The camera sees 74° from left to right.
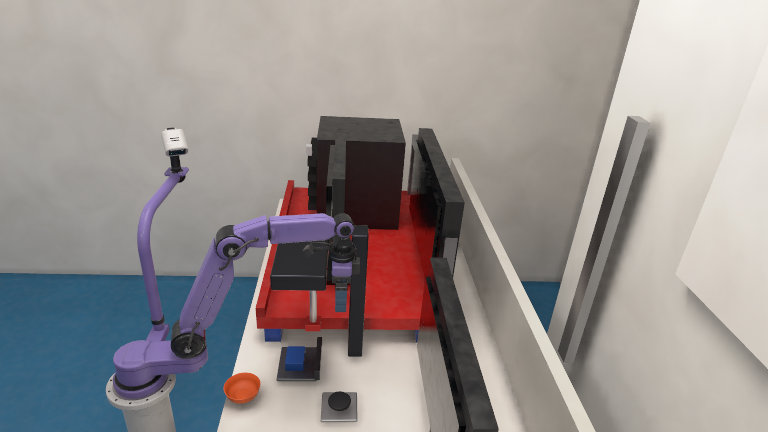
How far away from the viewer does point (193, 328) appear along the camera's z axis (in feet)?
4.064

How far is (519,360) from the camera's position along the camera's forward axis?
62.69 inches

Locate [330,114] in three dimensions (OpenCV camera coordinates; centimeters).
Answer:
(-30.7, -58.2, 290.9)

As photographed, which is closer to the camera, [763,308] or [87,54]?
[763,308]

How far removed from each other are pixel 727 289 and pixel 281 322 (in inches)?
51.12

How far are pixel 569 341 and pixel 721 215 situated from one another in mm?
665

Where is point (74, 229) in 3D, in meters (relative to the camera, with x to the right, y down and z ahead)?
(-1.930, 0.084, 3.162)

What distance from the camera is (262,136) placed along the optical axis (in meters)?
2.947

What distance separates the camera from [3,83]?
272.1cm

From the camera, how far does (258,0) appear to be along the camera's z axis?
2.601 meters

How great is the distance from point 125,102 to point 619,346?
2.706m

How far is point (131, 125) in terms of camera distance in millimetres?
2871

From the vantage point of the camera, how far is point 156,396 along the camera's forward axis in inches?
50.58

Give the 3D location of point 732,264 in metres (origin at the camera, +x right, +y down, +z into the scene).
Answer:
(0.631, 0.088, 0.917)

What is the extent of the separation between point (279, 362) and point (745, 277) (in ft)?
4.367

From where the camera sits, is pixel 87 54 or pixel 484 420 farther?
pixel 87 54

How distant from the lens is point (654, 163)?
3.953ft

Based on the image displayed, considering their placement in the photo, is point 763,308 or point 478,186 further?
point 478,186

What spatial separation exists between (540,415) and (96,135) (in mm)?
2737

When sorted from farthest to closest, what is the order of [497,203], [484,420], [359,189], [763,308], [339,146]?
[497,203], [359,189], [339,146], [484,420], [763,308]

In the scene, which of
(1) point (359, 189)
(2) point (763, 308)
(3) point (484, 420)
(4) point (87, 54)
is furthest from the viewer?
(4) point (87, 54)

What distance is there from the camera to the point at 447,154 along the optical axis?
3070 millimetres

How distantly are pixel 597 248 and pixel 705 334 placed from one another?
36.5 centimetres
